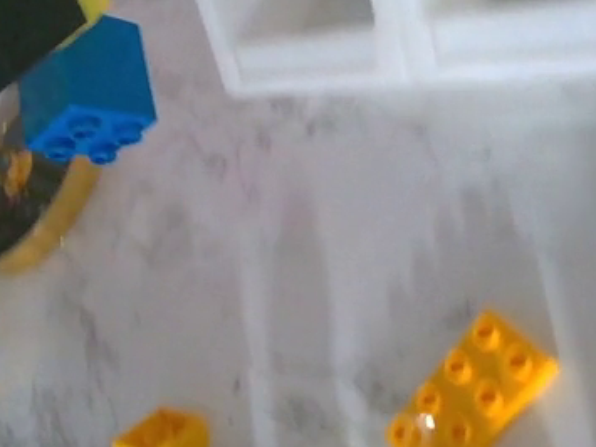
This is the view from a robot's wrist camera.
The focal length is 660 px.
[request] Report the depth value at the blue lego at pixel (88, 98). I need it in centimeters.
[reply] about 20 cm
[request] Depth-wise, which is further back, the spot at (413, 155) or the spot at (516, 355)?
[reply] the spot at (413, 155)
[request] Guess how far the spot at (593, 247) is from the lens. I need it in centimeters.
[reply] about 24 cm
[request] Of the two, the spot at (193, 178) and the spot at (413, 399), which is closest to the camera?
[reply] the spot at (413, 399)
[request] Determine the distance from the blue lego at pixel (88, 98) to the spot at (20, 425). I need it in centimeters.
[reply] about 29 cm
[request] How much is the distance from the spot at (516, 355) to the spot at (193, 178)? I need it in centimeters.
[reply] about 24 cm
